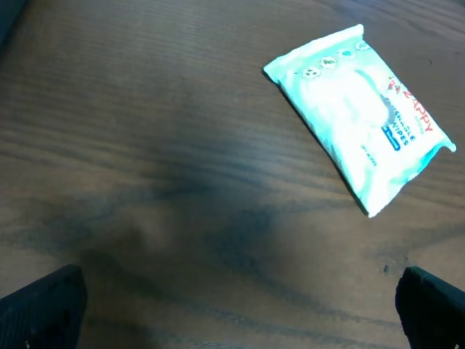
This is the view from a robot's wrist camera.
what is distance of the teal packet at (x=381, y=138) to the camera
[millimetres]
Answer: approximately 203 mm
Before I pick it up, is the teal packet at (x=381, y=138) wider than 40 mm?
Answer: yep
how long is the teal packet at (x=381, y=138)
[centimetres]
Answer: approximately 12.1 cm
